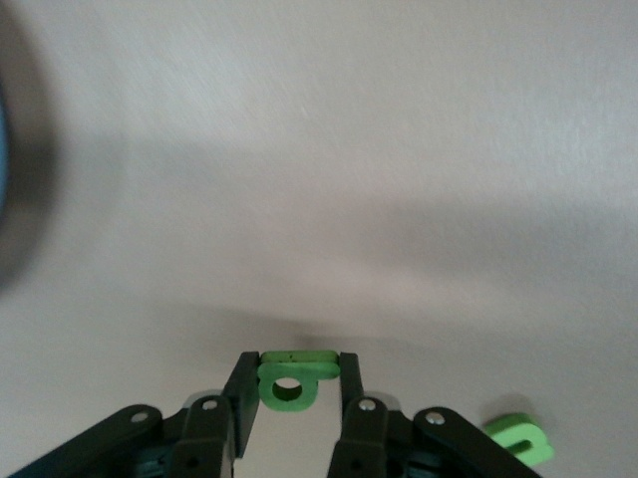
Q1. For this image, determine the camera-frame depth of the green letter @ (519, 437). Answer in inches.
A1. I'd say 7.1 in.

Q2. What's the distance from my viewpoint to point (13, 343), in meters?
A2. Approximately 0.207 m.

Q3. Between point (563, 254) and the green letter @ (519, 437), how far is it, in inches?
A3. Approximately 3.5 in.

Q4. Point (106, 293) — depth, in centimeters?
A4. I'd say 19.5 cm.

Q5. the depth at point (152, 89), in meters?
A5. I'd estimate 0.171 m.

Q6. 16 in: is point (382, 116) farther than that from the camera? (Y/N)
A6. N

